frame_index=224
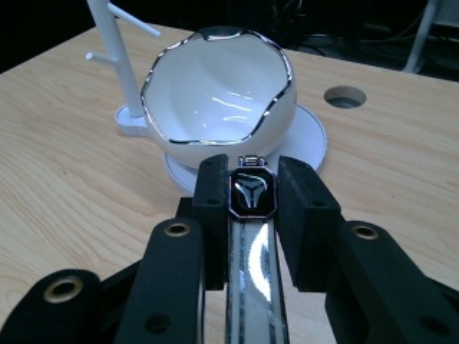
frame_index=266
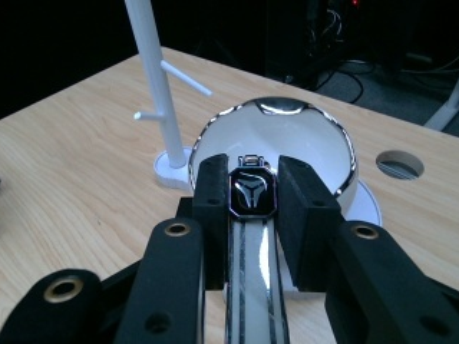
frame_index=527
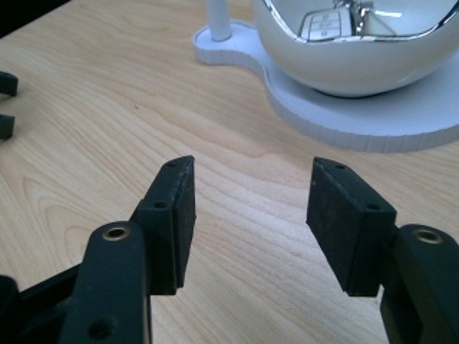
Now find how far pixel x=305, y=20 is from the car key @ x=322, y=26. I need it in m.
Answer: Approx. 0.018 m.
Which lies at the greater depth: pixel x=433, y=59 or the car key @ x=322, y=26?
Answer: The car key @ x=322, y=26.
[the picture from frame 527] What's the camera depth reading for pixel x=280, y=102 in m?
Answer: Approx. 0.226 m.
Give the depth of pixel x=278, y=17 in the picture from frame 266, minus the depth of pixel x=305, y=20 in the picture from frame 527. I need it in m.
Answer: 1.158 m.
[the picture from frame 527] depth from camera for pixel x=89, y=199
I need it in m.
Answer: Approx. 0.221 m.
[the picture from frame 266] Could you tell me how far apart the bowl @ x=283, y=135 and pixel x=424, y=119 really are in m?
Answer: Approx. 1.395 m.
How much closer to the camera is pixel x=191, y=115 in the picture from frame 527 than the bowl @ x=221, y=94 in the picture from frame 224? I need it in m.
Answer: 0.079 m.
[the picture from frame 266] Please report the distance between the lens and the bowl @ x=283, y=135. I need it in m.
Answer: Approx. 0.304 m.
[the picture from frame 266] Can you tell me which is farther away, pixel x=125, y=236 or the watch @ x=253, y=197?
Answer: Pixel x=125, y=236.
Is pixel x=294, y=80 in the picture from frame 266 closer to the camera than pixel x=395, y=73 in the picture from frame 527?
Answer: No.
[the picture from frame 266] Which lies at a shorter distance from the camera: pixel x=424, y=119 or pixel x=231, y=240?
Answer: Pixel x=231, y=240.
